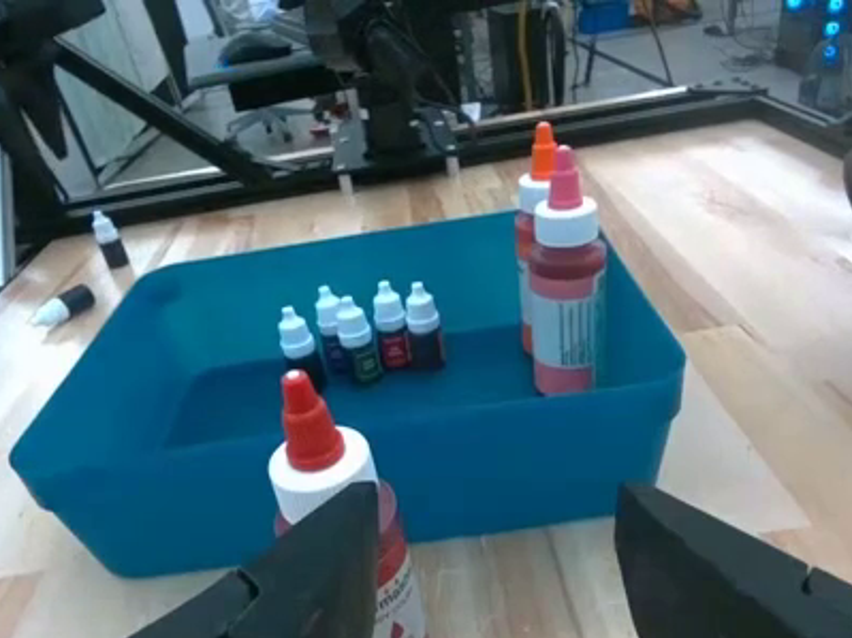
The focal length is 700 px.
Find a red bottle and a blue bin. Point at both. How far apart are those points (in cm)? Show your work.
Red bottle: at (569, 248), depth: about 29.9 cm
Blue bin: at (180, 493), depth: about 24.9 cm
Gap in the image plane: about 17.9 cm
Depth gap = 29.9 - 24.9 = 5.0 cm
Total distance = sqrt(gap in the image plane^2 + depth gap^2) = sqrt(17.9^2 + 5.0^2) = 18.6 cm
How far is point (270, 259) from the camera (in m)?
0.390
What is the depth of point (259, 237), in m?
0.622
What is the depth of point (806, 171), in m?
0.565
